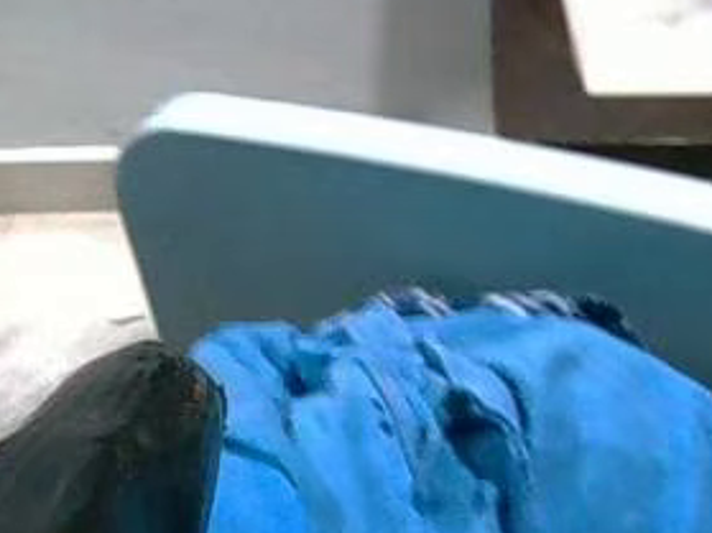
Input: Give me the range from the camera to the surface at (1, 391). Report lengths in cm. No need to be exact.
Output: 118
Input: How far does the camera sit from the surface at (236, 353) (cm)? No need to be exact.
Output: 31
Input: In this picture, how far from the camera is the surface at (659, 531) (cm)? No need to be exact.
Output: 25
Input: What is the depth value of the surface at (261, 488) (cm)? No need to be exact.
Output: 23
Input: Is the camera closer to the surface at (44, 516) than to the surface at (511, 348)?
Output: yes
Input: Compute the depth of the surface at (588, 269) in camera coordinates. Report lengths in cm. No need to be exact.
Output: 36
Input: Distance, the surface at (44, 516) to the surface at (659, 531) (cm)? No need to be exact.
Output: 22
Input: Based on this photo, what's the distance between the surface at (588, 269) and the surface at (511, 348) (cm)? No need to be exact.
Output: 9
